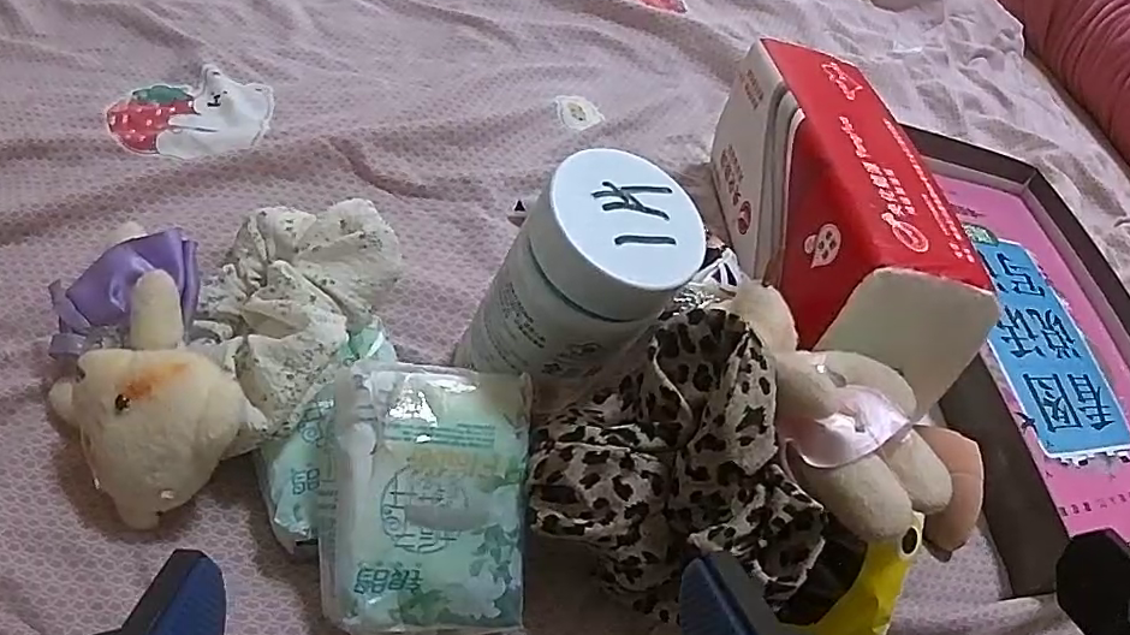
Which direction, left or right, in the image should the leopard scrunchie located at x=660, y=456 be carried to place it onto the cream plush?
Left.
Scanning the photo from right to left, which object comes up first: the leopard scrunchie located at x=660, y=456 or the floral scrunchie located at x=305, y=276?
The leopard scrunchie.
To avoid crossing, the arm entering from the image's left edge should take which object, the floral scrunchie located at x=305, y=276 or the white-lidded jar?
The floral scrunchie.
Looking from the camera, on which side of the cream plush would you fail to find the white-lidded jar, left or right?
Left.
